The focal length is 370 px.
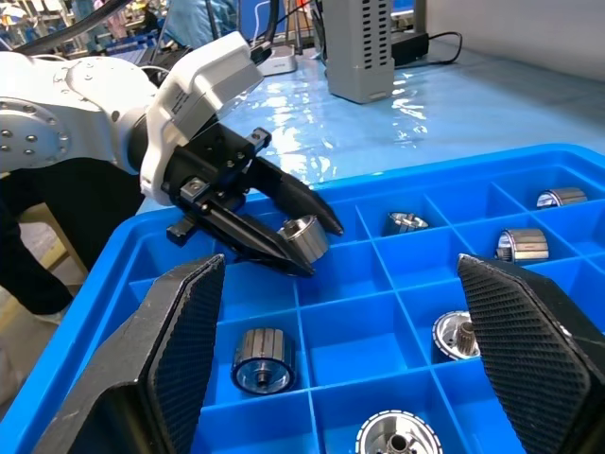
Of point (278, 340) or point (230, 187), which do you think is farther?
point (230, 187)

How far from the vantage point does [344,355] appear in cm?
20.8

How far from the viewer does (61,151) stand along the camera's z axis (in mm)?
239

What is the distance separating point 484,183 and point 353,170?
0.167m

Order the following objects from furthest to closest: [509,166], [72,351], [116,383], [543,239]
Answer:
[509,166], [543,239], [72,351], [116,383]

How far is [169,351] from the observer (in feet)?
0.214

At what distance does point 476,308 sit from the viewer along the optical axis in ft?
0.307

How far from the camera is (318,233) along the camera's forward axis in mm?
215

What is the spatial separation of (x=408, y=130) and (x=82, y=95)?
0.393 m

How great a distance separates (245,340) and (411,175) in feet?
0.539

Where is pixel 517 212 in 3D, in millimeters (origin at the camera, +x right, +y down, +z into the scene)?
(151, -12, 251)

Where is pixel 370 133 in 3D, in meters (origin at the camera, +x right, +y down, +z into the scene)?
(0.100, -0.131, 0.507)

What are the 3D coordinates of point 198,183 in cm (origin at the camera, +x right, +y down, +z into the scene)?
(-5.5, -2.6, 20.8)

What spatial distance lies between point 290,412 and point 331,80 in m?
0.637

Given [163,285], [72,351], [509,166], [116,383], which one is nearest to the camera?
[116,383]

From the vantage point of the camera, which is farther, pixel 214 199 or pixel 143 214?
pixel 143 214

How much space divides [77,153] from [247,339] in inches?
6.71

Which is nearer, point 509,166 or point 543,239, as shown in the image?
point 543,239

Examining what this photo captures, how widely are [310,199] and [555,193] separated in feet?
0.564

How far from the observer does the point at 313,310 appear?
20.2 cm

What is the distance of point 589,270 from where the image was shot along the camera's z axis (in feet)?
0.655

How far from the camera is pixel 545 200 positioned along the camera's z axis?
259mm

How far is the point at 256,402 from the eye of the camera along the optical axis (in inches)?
6.26
